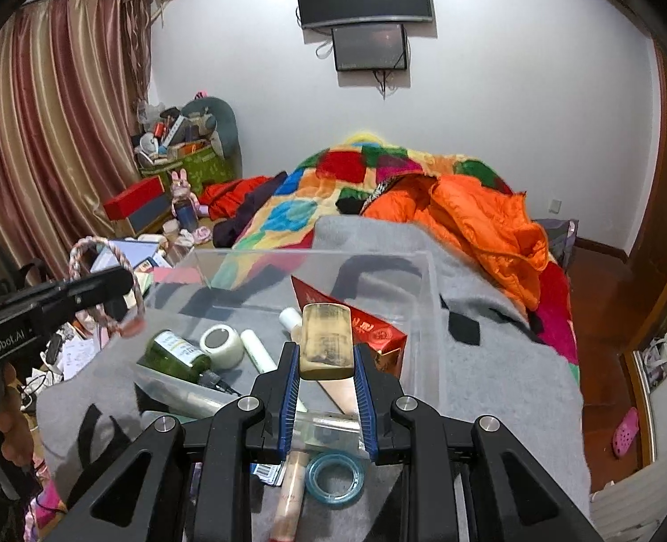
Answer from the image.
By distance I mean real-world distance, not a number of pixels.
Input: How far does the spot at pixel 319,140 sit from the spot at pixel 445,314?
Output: Just about 1631 mm.
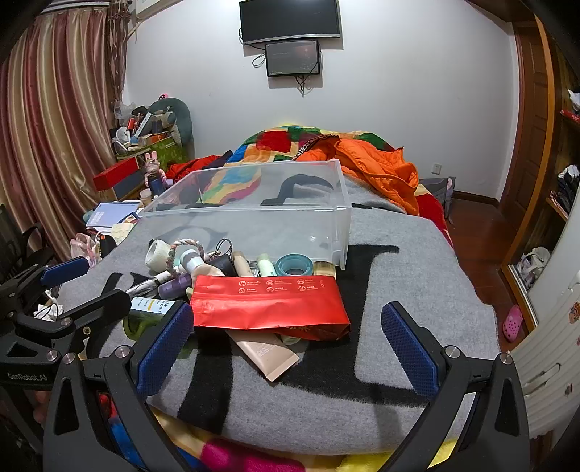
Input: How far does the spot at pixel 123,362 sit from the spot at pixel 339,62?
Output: Just about 1889 mm.
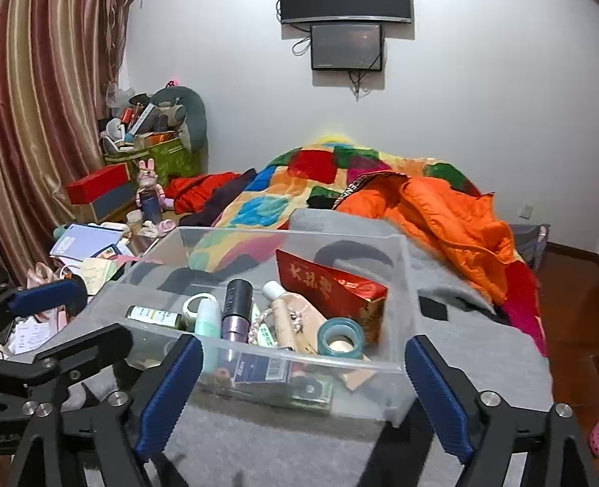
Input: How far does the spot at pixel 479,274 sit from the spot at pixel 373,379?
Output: Just about 359 mm.
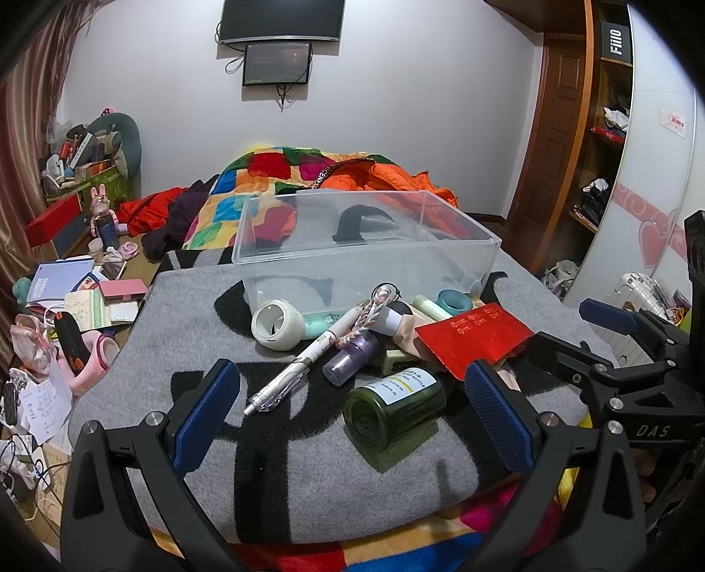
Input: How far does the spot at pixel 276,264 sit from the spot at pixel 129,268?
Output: Just about 879 mm.
